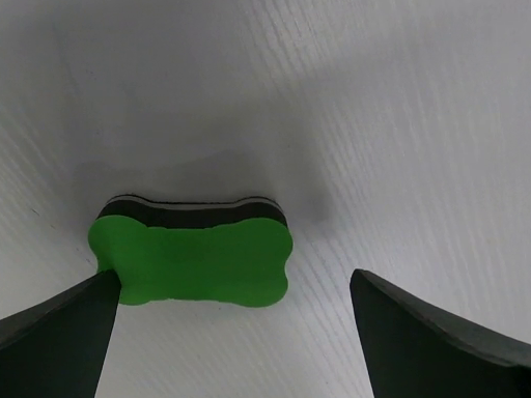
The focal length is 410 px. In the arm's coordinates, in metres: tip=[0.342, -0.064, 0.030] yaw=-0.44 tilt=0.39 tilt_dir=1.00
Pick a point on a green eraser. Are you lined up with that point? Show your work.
Green eraser: at (222, 252)
Spot straight below the gripper: (232, 275)
Offset right in the image ~ -0.004 m
Offset up in the image ~ 0.010 m
Image right, in the arm's axes = (cos(yaw), sin(yaw)) = (cos(-0.44), sin(-0.44)) = (0.905, -0.426)
Image up, in the arm's axes = (-sin(yaw), cos(yaw)) = (0.426, 0.905)
Move = offset right * image right + offset up * image up = -0.004 * (0.905, -0.426) + 0.010 * (0.426, 0.905) = (0.001, 0.011) m
New position = tip + move = (0.342, -0.064) + (0.001, 0.011) = (0.343, -0.053) m
Length of the move = sqrt(0.001**2 + 0.011**2) = 0.011 m
Lined up (within 0.02 m)? 0.011 < 0.02, so yes
